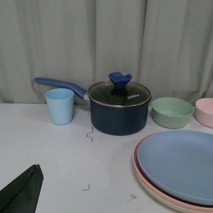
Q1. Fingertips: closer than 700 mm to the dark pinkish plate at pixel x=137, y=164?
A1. yes

